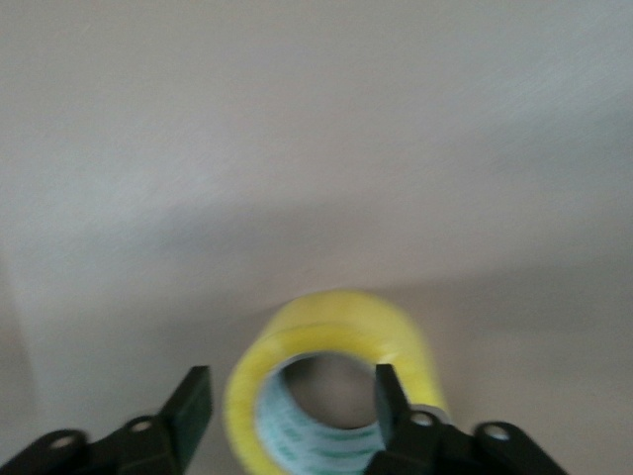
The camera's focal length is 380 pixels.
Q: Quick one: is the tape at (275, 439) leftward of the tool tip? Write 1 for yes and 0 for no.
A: 1
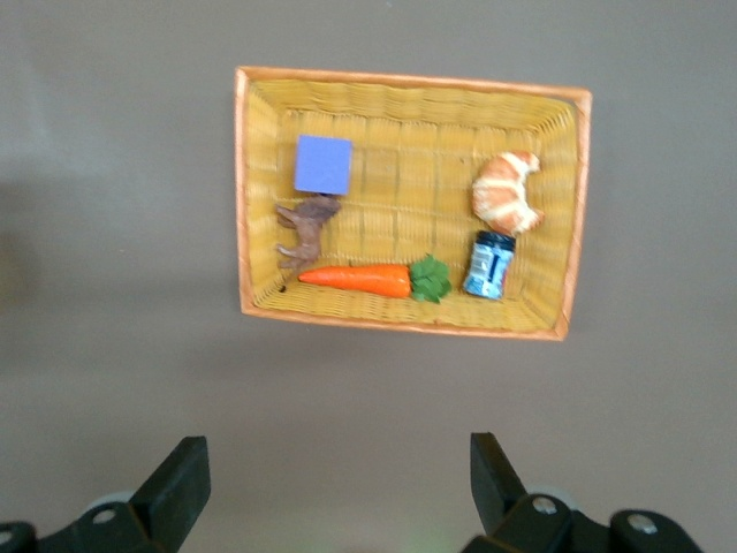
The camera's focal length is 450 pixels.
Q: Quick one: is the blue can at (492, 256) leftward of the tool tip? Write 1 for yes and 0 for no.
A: 0
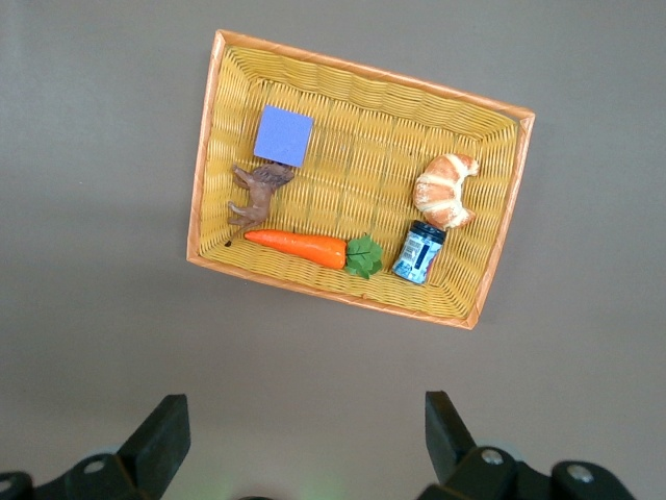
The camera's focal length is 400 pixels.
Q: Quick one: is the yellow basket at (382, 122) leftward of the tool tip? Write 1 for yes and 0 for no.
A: 0
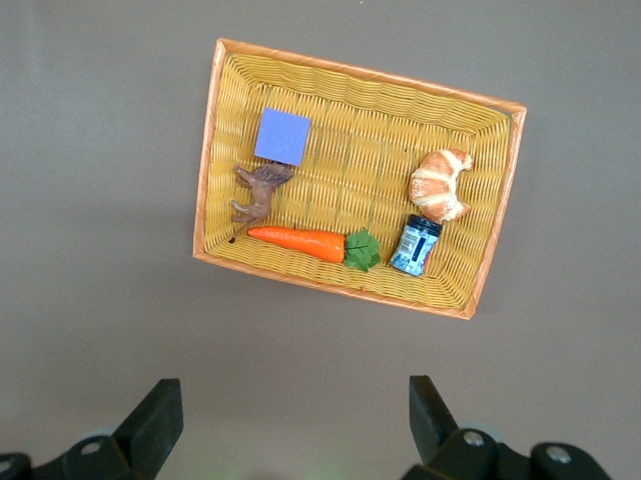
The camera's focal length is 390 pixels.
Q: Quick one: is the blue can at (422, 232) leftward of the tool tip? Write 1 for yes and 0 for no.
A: 0
